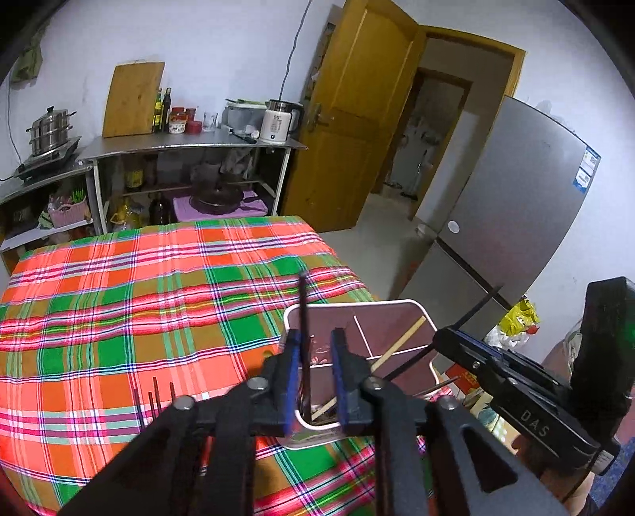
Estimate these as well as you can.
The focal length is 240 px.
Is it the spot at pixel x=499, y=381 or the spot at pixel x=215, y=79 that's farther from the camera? The spot at pixel x=215, y=79.
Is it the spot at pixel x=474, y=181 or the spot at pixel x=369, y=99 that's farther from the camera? The spot at pixel x=369, y=99.
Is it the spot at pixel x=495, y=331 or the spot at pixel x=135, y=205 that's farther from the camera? The spot at pixel x=135, y=205.
